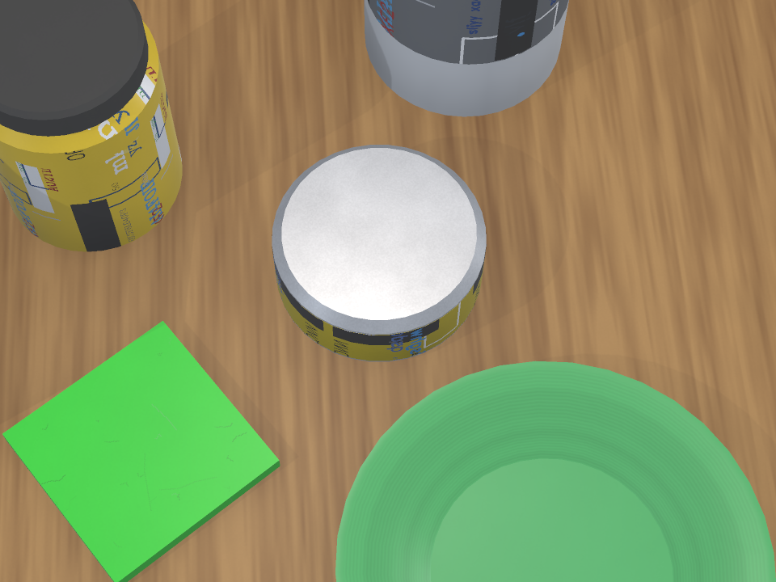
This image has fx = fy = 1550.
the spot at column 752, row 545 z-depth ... 0.575 m
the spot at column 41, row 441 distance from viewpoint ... 0.601 m
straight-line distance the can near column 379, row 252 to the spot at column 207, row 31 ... 0.155 m
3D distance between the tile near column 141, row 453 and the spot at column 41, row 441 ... 0.039 m
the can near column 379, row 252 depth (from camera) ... 0.607 m
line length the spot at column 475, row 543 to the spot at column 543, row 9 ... 0.214 m
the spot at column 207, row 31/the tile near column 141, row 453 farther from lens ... the spot at column 207, row 31
